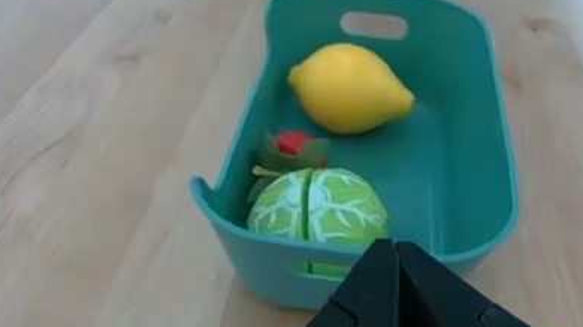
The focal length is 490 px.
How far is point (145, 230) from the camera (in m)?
0.207
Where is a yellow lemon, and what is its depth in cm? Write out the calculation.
Location: (350, 87)
Endpoints: (319, 49), (377, 127)
Apparent size = sqrt((377 - 319)^2 + (127 - 49)^2) = 97 px
Physical size: about 4.7 cm
Depth = focal length * physical size / apparent size = 490 * 4.7 / 97 = 23.7 cm
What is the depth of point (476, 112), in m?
0.222
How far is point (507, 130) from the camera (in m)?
0.185
